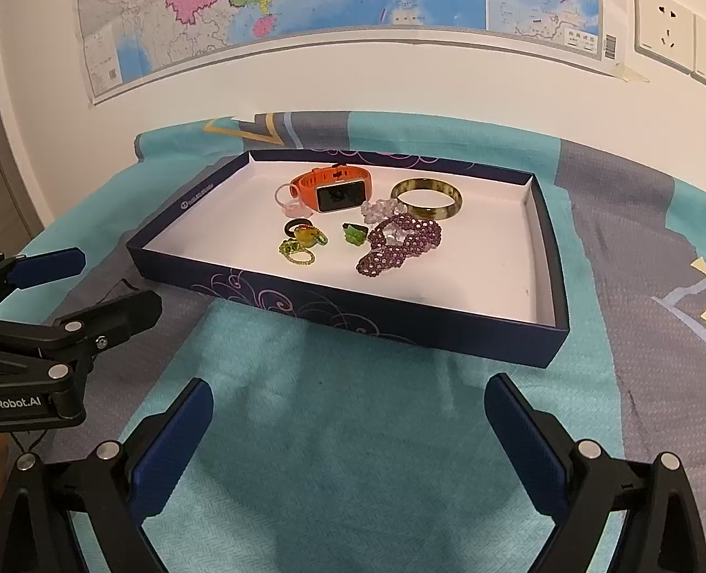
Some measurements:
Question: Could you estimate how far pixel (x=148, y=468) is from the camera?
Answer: 60 millimetres

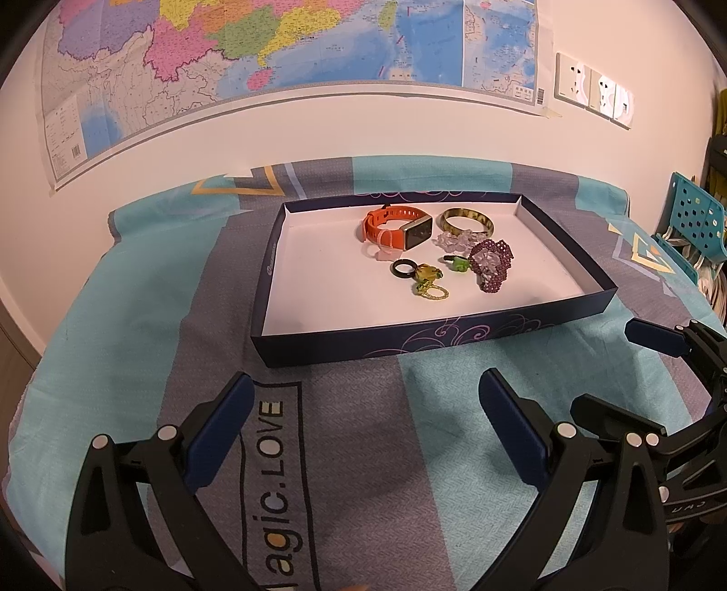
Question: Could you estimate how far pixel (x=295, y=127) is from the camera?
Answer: 325 millimetres

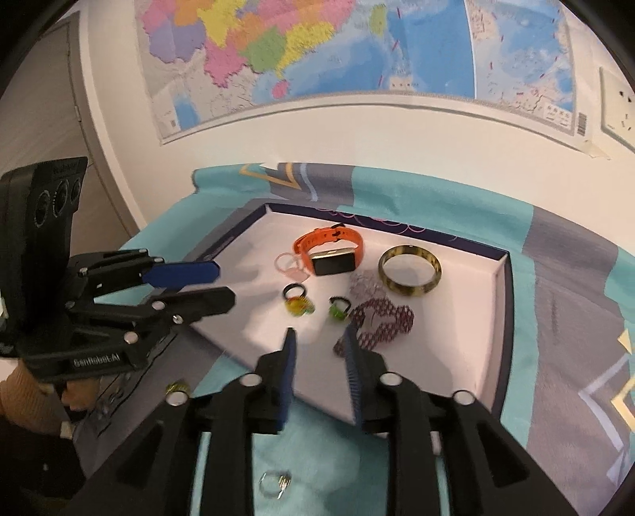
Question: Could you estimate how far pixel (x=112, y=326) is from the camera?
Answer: 89 millimetres

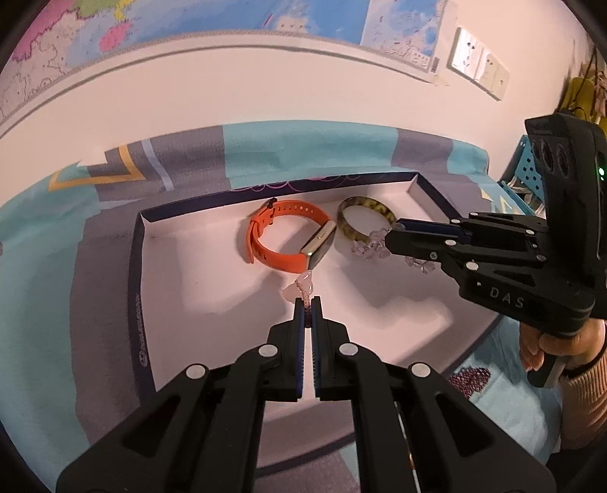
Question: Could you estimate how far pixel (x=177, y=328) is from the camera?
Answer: 129 millimetres

